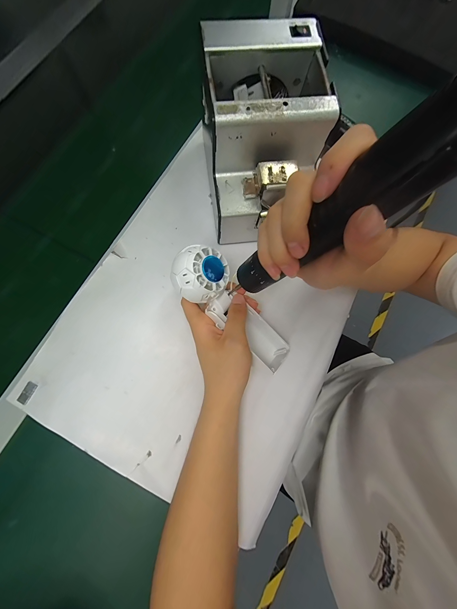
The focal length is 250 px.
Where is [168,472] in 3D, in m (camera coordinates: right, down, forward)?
(-0.071, 0.199, 0.291)

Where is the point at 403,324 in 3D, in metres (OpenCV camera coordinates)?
(0.760, 0.086, 1.064)

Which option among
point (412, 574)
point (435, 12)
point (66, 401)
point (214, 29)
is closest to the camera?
point (412, 574)

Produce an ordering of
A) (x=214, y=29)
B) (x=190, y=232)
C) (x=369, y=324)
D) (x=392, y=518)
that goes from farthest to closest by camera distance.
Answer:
(x=369, y=324) → (x=190, y=232) → (x=214, y=29) → (x=392, y=518)

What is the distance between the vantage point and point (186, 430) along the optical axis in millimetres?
302

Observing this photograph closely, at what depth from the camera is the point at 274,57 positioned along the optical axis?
0.26m

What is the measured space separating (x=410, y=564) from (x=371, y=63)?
27.16 inches

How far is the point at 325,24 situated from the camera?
45.1 cm

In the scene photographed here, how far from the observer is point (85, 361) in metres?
0.31

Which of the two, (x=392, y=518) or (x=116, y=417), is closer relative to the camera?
(x=392, y=518)

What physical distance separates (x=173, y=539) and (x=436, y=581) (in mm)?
206

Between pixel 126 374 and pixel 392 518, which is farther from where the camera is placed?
pixel 126 374

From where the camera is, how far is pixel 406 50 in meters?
0.42

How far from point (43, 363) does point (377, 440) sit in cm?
40.2

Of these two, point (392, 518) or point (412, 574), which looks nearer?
point (412, 574)

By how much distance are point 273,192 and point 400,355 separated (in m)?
1.10

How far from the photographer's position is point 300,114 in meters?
0.23

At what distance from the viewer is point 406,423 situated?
24.4 cm

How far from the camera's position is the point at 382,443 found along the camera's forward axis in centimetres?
25.8

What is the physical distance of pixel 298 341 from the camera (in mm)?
335

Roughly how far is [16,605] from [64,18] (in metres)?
1.07

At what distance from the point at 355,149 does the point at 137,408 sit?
1.070 ft

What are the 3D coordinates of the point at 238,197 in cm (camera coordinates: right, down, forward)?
(1.1, -12.5, 28.5)
